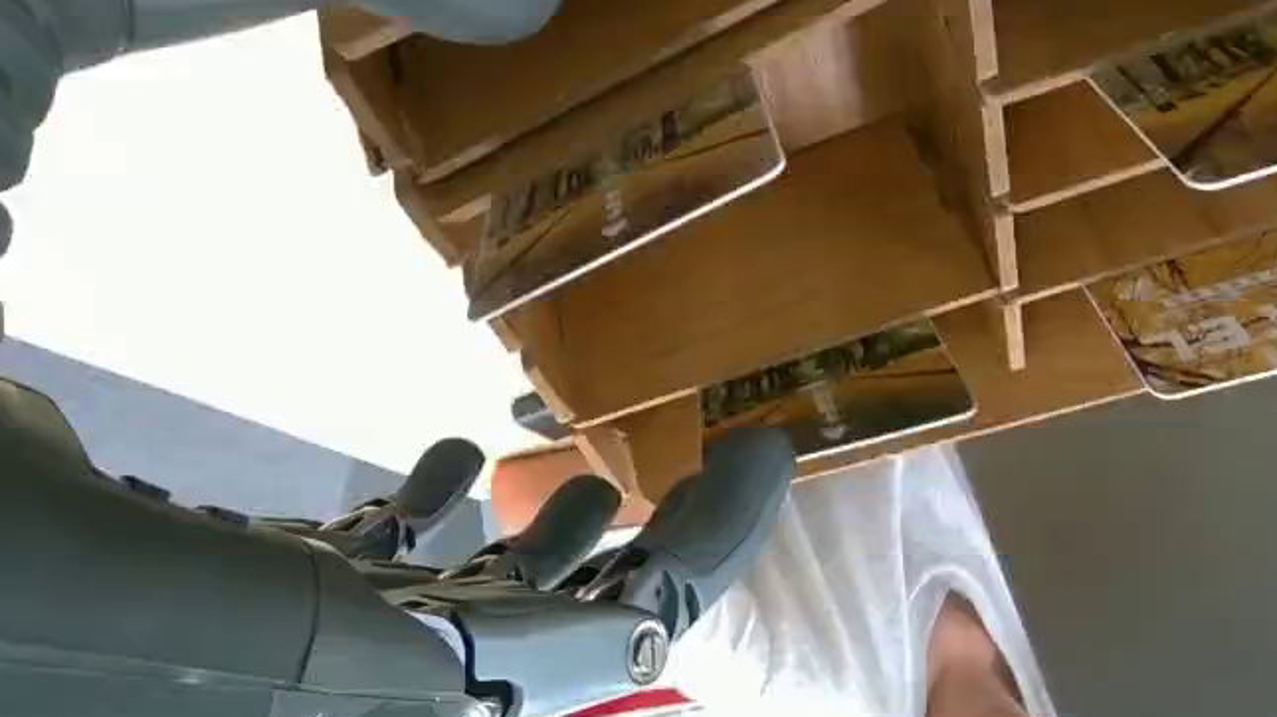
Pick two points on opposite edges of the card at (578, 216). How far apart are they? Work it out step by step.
True size: about 5.5 cm
Opposite edges: (466, 275), (767, 119)
Size in pixels = sqrt((767 - 466)^2 + (275 - 119)^2) = 339 px
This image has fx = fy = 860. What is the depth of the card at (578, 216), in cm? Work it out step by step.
Depth = focal length * true size / size in pixels = 860 * 5.5 / 339 = 14.0 cm
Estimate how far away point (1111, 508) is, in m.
0.29
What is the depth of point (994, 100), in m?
0.15
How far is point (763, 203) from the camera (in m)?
0.20
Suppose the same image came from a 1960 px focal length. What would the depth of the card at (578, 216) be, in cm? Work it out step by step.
Depth = focal length * true size / size in pixels = 1960 * 5.5 / 339 = 31.8 cm
